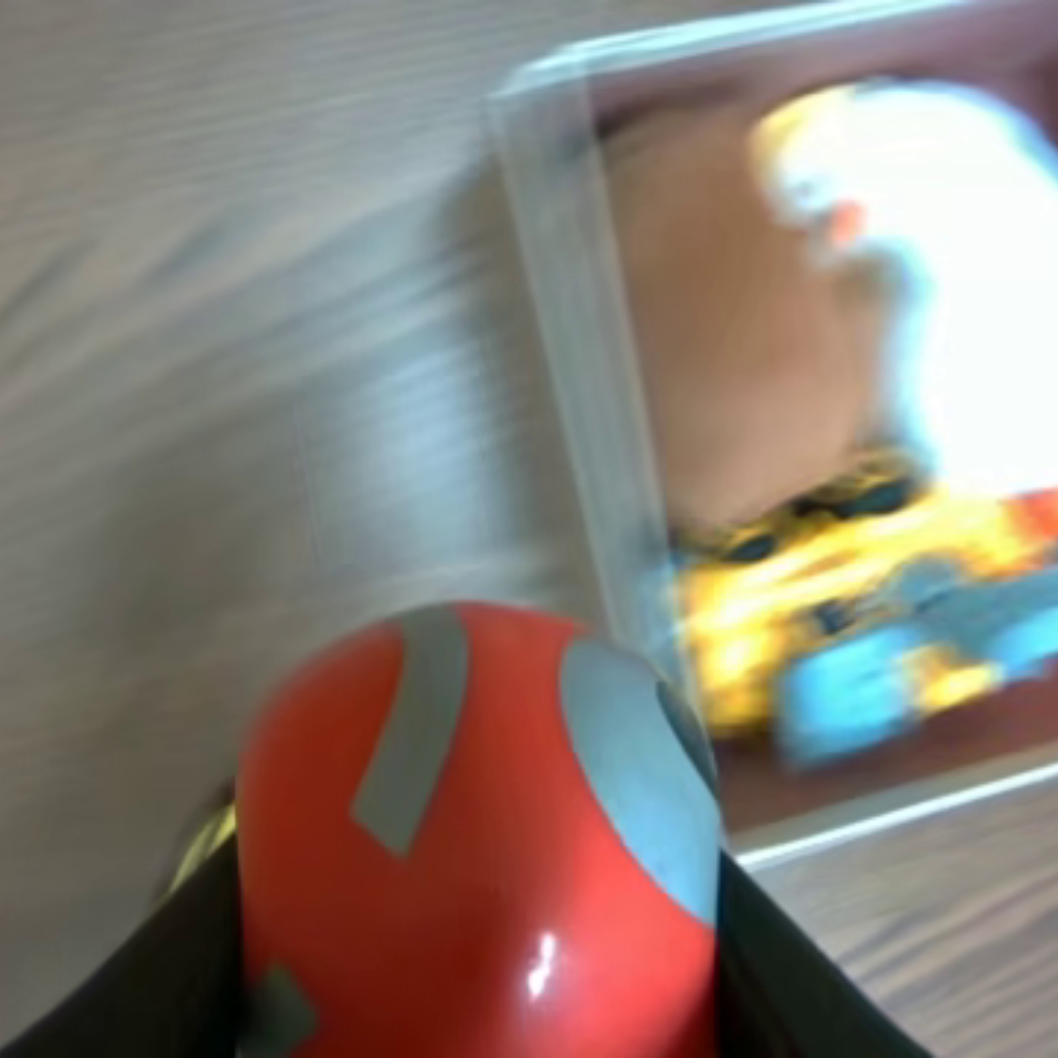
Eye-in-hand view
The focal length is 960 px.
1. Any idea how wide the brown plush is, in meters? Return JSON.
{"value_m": 0.062}
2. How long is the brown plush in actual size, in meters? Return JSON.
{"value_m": 0.096}
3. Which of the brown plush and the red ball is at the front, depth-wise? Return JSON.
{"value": "red ball"}
